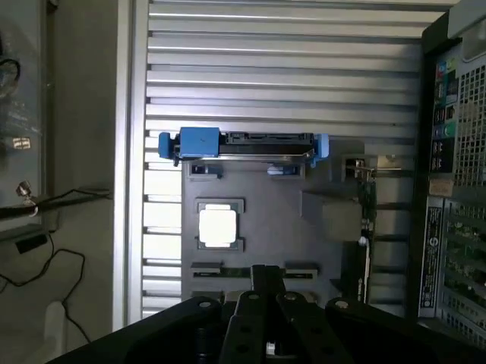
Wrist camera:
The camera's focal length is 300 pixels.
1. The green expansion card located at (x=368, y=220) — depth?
28cm.
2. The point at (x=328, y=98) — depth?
36cm.
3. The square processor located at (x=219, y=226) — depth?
35cm.
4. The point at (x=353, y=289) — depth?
29cm.
